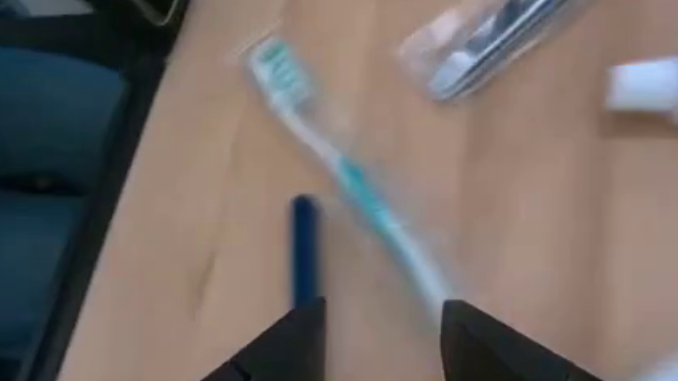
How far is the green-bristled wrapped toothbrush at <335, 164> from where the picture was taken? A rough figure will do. 21 centimeters
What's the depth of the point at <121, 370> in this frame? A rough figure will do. 20 centimeters
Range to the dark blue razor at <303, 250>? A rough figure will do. 19 centimeters
